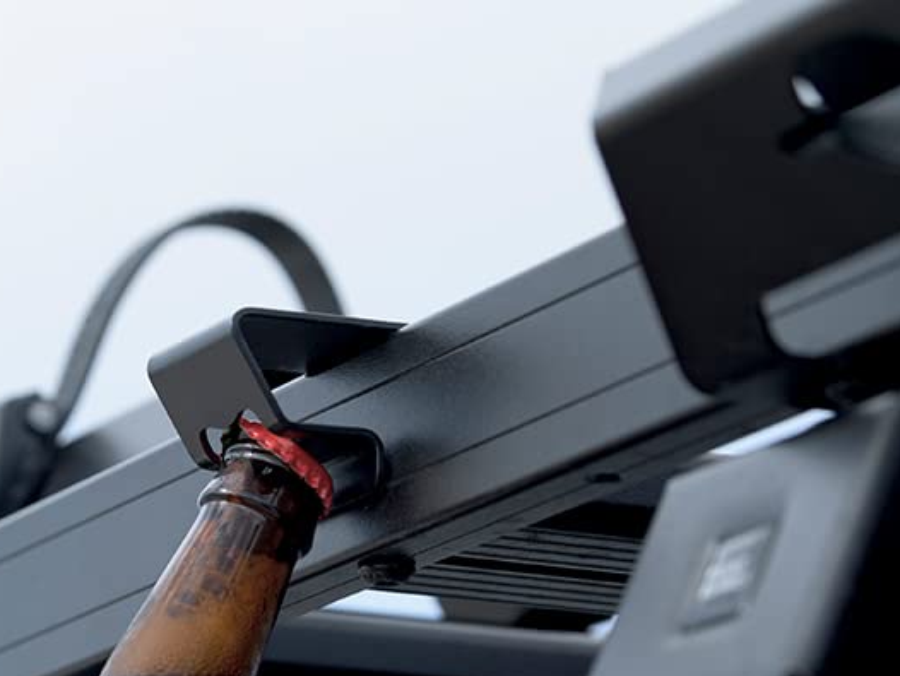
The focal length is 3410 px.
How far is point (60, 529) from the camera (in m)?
0.922
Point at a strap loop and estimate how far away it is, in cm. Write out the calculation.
Position in the image: (139, 257)
Edges: (33, 418), (300, 235)
Span in the image = √((300 − 33)² + (418 − 235)²) = 324 px
Actual span ≈ 9.5 cm
Depth = focal length × actual span / span in the image = 3410 × 9.5 / 324 = 100.0 cm
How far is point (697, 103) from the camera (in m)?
0.678
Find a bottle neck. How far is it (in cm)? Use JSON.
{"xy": [204, 628], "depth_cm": 83.9}
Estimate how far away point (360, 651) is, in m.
1.014
